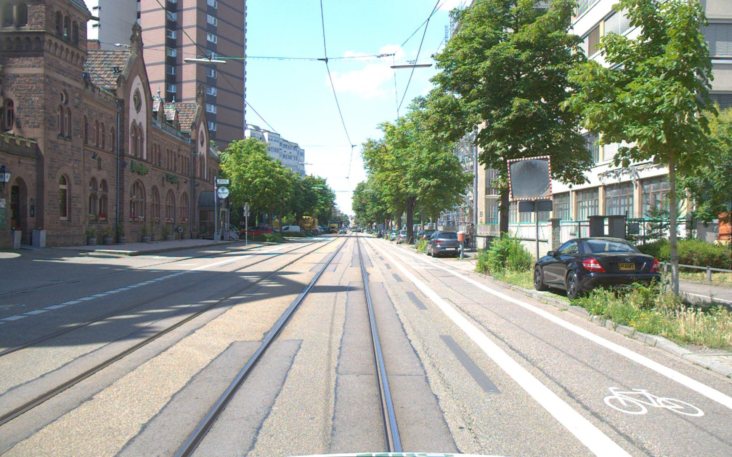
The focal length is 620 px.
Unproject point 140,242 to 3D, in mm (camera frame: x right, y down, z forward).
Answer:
(-14253, 1053, 37884)

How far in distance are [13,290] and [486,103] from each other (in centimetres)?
1481

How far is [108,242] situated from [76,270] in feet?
52.7

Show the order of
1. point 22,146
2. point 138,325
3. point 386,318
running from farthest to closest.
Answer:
point 22,146
point 386,318
point 138,325

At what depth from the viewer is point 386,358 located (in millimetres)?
7282

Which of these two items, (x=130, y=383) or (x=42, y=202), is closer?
(x=130, y=383)

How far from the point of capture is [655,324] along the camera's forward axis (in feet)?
30.7

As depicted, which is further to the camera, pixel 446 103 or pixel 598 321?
pixel 446 103

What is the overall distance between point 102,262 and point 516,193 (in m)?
16.2

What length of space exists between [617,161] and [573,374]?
206 inches

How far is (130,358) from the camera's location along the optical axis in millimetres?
7120

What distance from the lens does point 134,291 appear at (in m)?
14.5

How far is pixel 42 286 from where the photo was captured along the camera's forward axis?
51.7 feet

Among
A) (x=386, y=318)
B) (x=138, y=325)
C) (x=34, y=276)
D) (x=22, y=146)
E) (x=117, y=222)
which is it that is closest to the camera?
(x=138, y=325)

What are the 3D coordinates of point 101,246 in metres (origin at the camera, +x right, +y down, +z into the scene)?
(-13.58, 1.06, 30.90)

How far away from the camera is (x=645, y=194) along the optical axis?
40.0 m

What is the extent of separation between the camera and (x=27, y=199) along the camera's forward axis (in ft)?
93.8

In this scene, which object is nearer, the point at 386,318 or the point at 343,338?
the point at 343,338

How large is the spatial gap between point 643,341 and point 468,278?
396 inches

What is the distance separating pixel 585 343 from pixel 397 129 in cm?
4964

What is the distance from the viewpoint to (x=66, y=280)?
1748 cm

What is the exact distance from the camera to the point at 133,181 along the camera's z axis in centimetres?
3997

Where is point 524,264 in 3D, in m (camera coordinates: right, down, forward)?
(4.65, 1.16, 18.84)
